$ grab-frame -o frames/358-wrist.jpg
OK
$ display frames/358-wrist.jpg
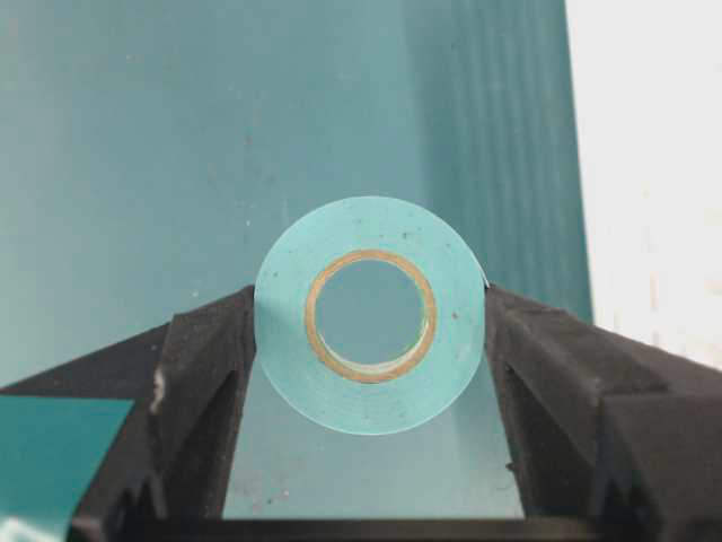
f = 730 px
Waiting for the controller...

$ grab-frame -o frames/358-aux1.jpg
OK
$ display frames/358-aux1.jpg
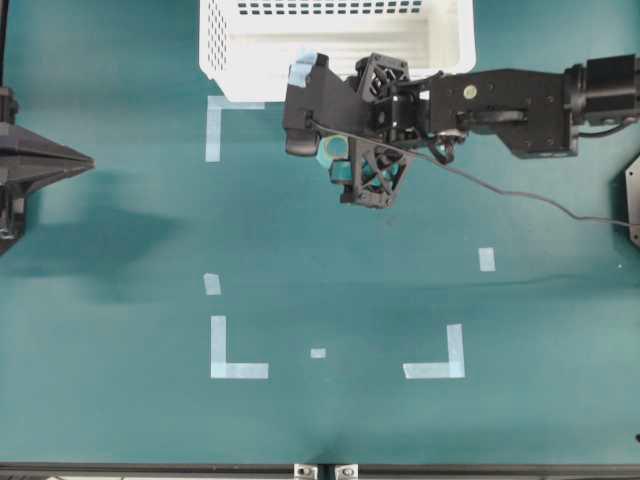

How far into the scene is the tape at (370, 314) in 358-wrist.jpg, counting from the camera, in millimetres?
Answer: 254 mm
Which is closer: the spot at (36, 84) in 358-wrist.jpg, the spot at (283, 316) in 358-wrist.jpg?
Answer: The spot at (283, 316) in 358-wrist.jpg
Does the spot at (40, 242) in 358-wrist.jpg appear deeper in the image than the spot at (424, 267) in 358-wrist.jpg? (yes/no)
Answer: Yes
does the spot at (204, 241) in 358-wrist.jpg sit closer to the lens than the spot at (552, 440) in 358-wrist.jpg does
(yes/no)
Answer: No
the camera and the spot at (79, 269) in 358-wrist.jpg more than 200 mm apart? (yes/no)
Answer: Yes
